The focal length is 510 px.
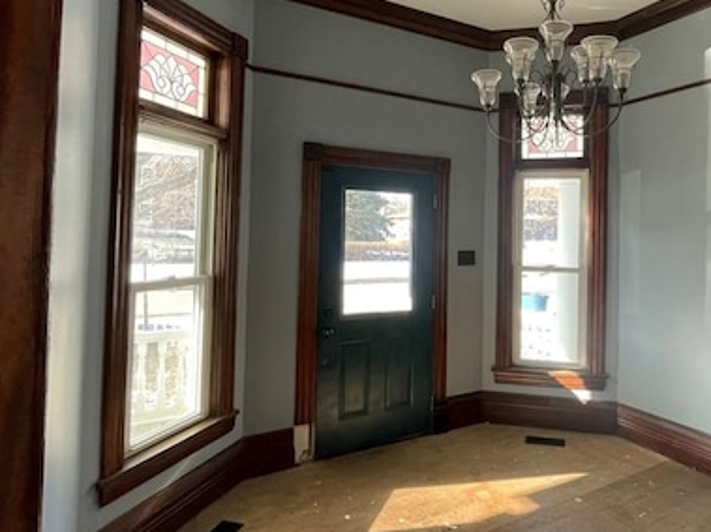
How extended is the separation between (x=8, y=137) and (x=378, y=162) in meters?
2.85

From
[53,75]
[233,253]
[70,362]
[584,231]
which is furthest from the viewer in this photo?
[584,231]

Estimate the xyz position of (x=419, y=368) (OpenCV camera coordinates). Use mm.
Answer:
(503, 740, 3837)

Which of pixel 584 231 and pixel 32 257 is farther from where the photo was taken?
pixel 584 231

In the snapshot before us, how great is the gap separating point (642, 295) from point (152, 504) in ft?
10.4

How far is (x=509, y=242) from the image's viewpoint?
3.88 metres

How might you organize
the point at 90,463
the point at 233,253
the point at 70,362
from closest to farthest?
the point at 70,362
the point at 90,463
the point at 233,253

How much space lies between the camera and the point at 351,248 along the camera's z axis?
11.9 ft

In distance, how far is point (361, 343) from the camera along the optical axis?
367cm

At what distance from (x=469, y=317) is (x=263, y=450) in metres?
1.69

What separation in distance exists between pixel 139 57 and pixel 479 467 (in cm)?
297

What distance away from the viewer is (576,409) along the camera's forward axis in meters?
3.72

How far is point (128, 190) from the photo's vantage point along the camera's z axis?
2.49 m

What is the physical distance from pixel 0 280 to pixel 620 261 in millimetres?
3650

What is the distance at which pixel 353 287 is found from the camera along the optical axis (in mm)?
3640

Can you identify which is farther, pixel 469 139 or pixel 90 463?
pixel 469 139

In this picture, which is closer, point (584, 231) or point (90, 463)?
point (90, 463)

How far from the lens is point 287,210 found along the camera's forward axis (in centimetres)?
339

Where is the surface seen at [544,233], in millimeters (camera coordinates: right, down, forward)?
(1516, -262, 3859)

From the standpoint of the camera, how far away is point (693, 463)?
3.06 metres

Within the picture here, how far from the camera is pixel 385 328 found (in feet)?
12.2

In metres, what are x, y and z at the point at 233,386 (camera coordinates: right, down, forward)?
(-0.66, 0.68, 3.25)

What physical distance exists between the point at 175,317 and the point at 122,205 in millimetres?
730
